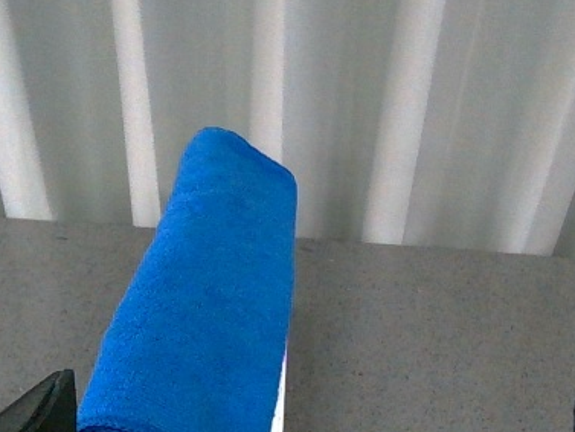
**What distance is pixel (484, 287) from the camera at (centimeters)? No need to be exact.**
Roughly 66 cm from the viewpoint.

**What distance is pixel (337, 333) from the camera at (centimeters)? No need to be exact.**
Roughly 57 cm from the viewpoint.

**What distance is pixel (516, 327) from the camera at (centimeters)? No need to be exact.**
Roughly 59 cm from the viewpoint.

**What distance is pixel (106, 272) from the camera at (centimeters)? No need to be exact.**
Roughly 63 cm from the viewpoint.

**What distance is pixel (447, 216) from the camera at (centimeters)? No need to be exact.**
Roughly 74 cm from the viewpoint.

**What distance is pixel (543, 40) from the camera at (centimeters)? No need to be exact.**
Roughly 64 cm from the viewpoint.

